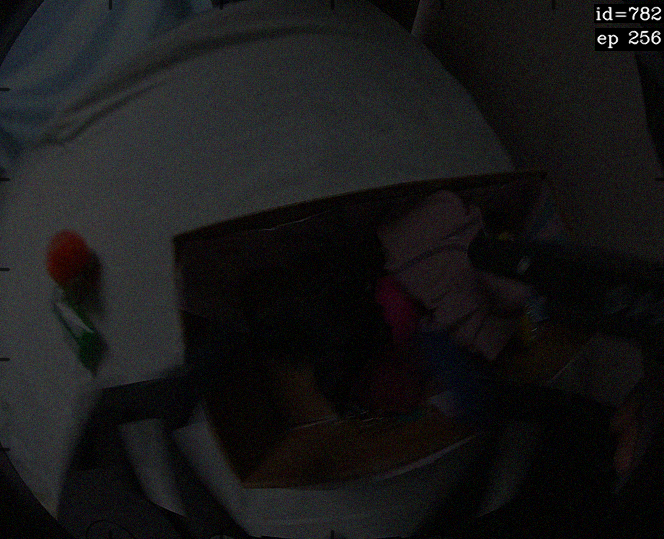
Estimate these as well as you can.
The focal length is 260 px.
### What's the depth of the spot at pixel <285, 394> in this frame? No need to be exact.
18 cm.

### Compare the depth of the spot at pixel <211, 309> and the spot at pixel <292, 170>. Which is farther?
The spot at pixel <292, 170>.

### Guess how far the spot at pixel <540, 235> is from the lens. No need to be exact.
17 cm.

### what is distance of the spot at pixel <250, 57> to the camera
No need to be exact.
27 cm.

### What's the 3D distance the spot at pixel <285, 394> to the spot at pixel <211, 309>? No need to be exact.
9 cm.

